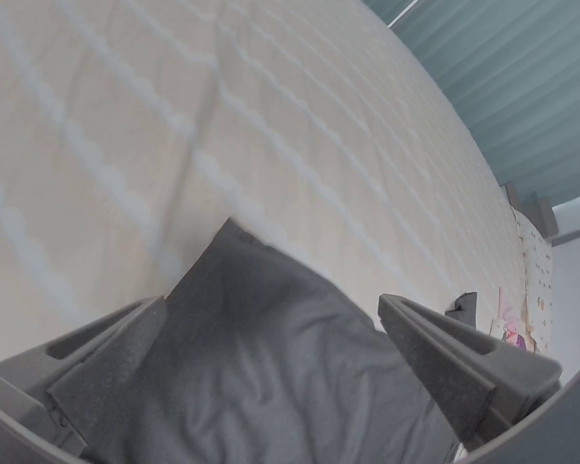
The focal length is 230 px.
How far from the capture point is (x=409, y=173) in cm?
37.4

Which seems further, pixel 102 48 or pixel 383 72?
pixel 383 72

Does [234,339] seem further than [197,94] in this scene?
No

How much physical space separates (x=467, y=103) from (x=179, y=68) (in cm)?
153.0

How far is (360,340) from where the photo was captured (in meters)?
0.22

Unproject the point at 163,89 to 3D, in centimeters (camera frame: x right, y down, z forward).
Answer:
(-11.9, -13.1, 17.2)

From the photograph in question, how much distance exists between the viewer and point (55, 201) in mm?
114

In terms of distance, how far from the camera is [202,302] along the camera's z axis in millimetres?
159

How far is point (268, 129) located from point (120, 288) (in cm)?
19.7

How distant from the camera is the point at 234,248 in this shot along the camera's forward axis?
0.17 meters

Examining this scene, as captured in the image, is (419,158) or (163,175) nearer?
(163,175)

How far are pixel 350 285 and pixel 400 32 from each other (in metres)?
1.41

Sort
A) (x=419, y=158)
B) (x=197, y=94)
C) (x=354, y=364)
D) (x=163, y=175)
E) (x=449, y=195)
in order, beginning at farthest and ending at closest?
(x=449, y=195) > (x=419, y=158) > (x=354, y=364) > (x=197, y=94) > (x=163, y=175)

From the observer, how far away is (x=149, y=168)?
156 mm

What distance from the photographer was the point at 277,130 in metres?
0.23

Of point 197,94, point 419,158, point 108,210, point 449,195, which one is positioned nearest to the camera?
point 108,210

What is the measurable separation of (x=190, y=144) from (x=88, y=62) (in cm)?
14.0

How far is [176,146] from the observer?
170 mm

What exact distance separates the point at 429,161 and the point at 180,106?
48.6 centimetres

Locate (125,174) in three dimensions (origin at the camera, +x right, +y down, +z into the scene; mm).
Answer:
(-123, -39, 145)

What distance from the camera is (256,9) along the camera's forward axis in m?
0.27

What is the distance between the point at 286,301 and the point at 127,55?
0.925 ft

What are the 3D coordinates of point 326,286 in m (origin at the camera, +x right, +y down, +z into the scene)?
(0.033, 0.049, 0.211)
